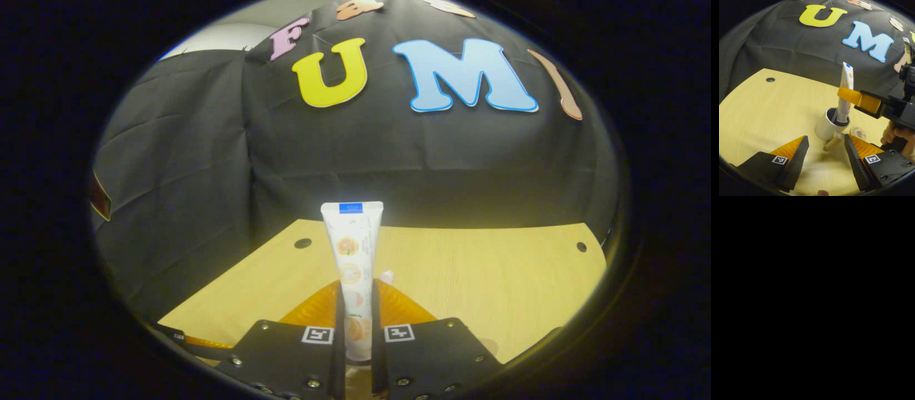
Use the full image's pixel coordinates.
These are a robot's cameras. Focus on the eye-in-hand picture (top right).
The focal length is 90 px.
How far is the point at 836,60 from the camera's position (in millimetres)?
577

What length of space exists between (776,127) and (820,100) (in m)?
0.270

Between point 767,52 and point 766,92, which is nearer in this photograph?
point 766,92

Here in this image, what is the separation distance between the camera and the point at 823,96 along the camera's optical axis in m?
0.502

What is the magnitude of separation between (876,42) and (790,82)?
74.9 cm

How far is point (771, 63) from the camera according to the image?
1.936 feet

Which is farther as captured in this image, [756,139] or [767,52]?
[767,52]

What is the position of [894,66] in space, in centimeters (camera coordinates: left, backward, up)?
(-72.5, -52.4, 35.6)

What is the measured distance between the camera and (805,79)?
627mm

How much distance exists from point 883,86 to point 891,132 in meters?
0.781

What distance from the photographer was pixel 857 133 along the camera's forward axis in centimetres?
32.5

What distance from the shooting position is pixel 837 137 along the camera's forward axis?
18.5 cm

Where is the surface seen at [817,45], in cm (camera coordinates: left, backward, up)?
(0.9, -52.0, 42.3)

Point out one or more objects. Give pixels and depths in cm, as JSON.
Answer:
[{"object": "white cylindrical cup", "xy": [829, 125], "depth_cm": 22.3}, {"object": "small round wooden coaster", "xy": [858, 133], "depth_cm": 33.0}, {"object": "pale wooden handle", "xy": [834, 141], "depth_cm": 19.5}]

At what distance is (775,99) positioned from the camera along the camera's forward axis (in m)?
0.357

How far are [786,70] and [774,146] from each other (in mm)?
599

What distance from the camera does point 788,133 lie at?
0.812 feet
